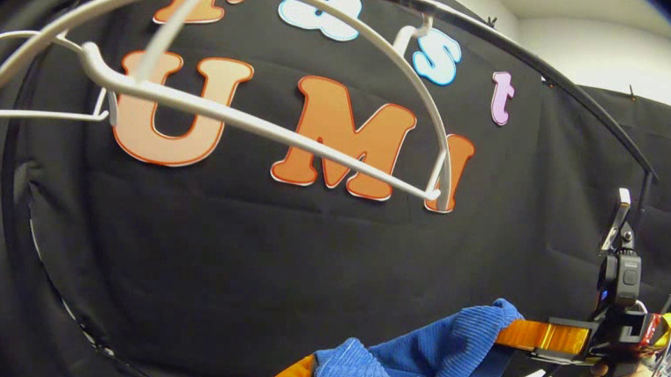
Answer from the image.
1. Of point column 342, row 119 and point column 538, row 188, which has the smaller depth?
point column 342, row 119
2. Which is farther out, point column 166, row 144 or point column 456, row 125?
point column 456, row 125
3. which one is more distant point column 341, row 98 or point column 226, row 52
point column 341, row 98
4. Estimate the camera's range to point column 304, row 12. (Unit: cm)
58.5 cm
